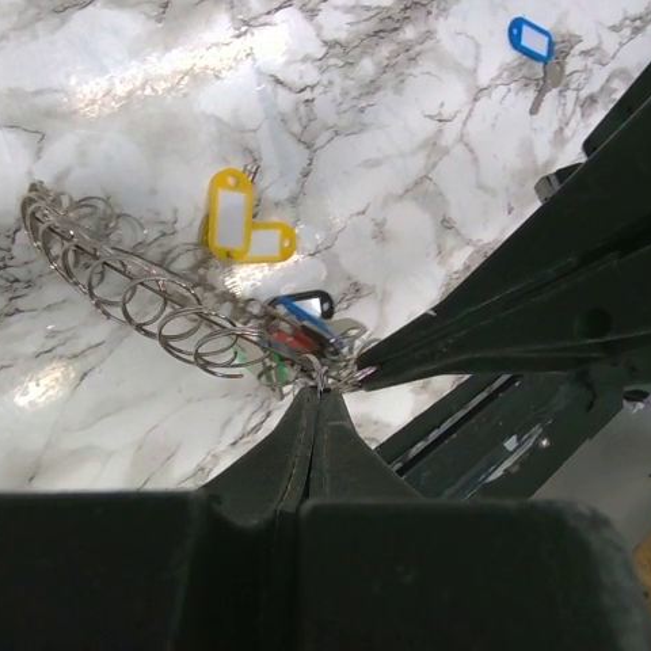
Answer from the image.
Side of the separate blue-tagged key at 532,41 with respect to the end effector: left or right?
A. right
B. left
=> A
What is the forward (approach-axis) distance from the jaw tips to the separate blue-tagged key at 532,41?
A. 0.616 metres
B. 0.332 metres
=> B
